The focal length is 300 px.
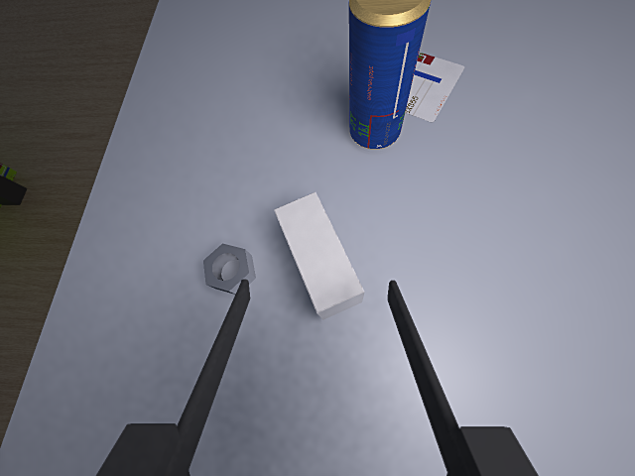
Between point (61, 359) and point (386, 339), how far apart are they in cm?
28.7

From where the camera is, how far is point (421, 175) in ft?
0.98

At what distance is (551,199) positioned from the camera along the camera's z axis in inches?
10.85

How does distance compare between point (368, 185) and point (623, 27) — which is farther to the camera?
point (623, 27)

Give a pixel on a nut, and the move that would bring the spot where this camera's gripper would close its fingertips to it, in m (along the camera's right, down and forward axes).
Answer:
[218,264], offset (-0.090, -0.006, 0.101)

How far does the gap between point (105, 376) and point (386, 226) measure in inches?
11.02

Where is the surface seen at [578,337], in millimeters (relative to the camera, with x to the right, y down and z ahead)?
(203, 77, 235)

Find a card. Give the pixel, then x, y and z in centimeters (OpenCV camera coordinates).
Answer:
[432,86], at (12.5, -16.6, 33.2)

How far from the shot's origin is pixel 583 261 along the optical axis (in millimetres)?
254

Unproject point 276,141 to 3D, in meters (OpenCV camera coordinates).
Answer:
(-0.045, -0.105, 0.329)

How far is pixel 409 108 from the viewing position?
325 millimetres

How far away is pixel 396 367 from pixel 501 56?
13.82 inches

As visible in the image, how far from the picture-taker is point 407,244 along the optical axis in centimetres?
27.5

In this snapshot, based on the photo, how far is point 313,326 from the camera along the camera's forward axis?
0.26m

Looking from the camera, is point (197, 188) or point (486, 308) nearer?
point (486, 308)

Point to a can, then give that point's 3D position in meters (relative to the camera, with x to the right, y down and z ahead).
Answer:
(382,66), at (0.047, -0.123, 0.218)

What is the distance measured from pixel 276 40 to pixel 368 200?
253 millimetres

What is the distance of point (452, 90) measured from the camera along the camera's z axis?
329 mm

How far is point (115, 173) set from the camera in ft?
1.10

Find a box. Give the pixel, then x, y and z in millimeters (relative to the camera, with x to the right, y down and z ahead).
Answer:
[319, 256], at (2, 14, 225)

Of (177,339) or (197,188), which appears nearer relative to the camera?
(177,339)
